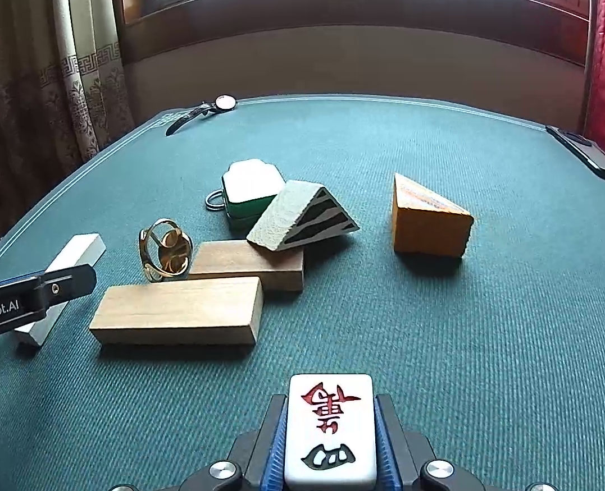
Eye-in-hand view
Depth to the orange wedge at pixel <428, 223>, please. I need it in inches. ~7.0 in
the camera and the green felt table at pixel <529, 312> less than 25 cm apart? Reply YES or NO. YES
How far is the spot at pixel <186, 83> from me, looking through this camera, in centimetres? ~73.0 cm
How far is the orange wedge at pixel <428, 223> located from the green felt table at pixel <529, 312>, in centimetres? ~7.2 cm
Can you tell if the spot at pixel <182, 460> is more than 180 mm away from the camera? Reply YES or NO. NO
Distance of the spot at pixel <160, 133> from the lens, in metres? ~0.468 m
